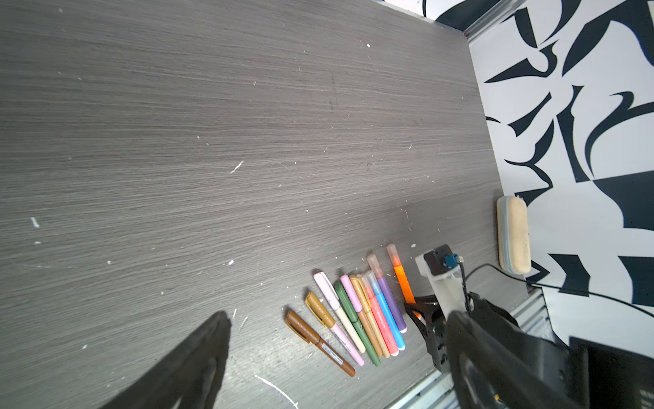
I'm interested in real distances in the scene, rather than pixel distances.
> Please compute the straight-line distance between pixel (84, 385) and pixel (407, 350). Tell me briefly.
I get 41.3 cm.
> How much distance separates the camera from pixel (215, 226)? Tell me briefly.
It's 28.6 cm away.
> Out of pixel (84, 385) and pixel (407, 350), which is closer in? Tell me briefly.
It looks like pixel (84, 385) is nearer.
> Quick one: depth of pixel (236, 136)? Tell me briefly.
Depth: 31.7 cm.
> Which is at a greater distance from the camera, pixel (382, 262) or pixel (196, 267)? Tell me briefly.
Pixel (382, 262) is further away.
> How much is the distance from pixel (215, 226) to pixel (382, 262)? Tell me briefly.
approx 27.0 cm
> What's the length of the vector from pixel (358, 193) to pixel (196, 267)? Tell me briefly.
About 25.7 cm, straight-line.
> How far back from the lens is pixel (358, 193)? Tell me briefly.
Somewhere near 40.0 cm.
